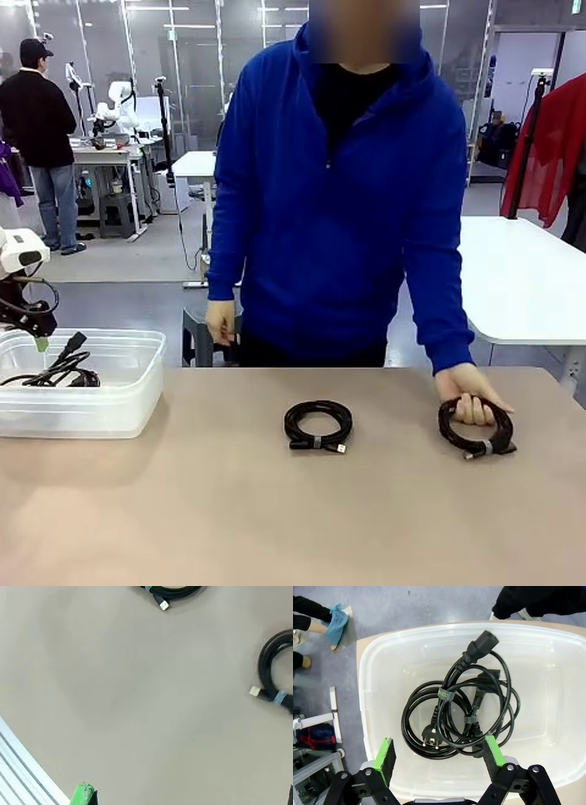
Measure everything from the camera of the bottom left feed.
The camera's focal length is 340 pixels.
In the real scene, the bench located at (x=112, y=714) and pixel (x=134, y=708) are separated by 1.4 in, point to point.
Looking through the camera, pixel (x=197, y=774) is about 18.4 in away.
The depth of the bench located at (x=112, y=714) is 20.5 in.
Going straight from pixel (x=197, y=774) to pixel (x=143, y=621) covers 10.4 in.
